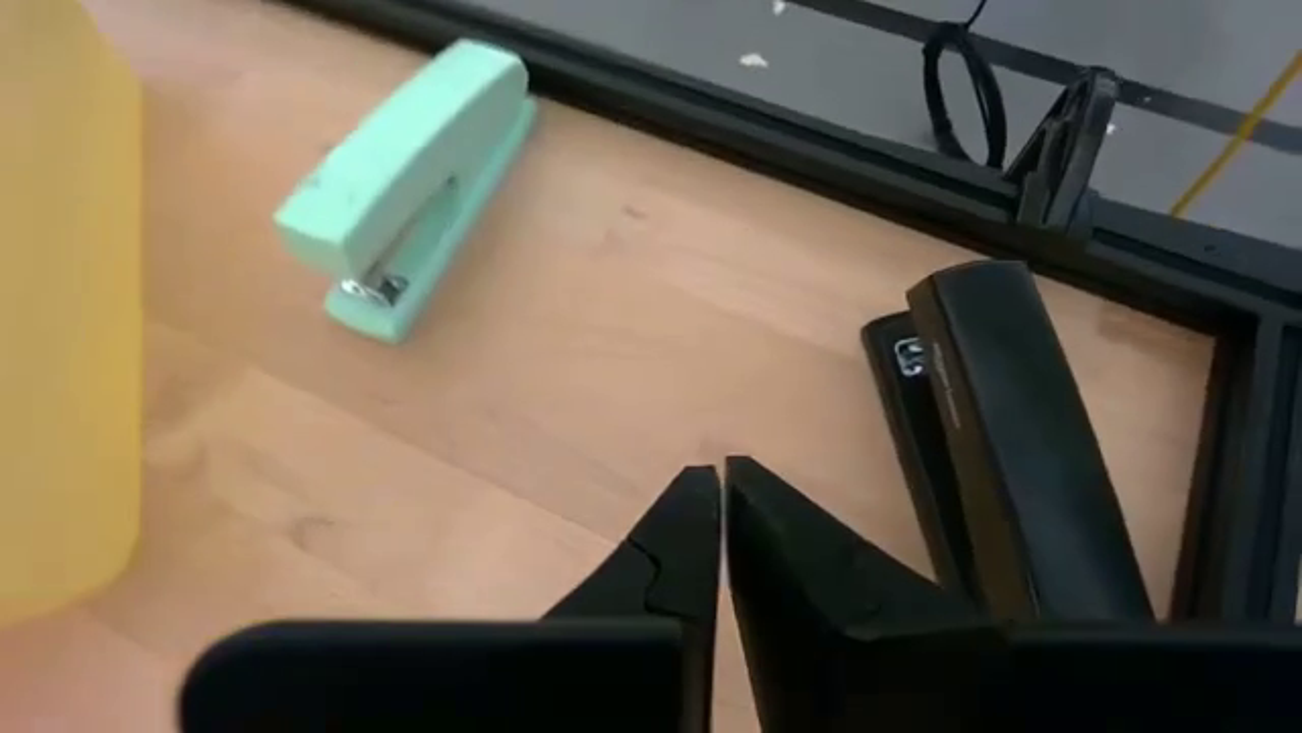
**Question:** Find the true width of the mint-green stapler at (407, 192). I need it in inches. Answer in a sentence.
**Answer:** My estimate is 2.2 inches.

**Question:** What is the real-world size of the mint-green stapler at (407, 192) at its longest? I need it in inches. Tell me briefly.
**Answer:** Probably 4.5 inches.

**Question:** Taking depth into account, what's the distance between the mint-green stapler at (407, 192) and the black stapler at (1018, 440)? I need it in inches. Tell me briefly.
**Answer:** Straight line: 8.0 inches.

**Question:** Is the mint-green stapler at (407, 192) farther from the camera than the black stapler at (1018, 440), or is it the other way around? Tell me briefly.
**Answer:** Probably the mint-green stapler.

